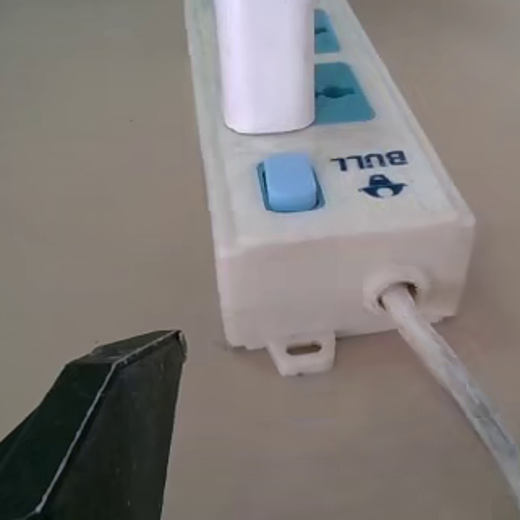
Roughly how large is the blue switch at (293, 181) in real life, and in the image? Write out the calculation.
Actual size ≈ 1.3 cm
Endpoints: (262, 189), (317, 176)
Size in the image = √((317 − 262)² + (189 − 176)²) = 57 px
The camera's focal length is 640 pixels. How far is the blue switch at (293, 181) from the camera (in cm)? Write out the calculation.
Distance = focal length × actual size / size in the image = 640 × 1.3 / 57 = 14.6 cm
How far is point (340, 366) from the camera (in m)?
0.166
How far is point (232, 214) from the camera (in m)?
0.145
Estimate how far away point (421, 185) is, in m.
0.157
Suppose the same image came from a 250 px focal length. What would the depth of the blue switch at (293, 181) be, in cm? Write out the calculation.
Distance = focal length × actual size / size in the image = 250 × 1.3 / 57 = 5.7 cm
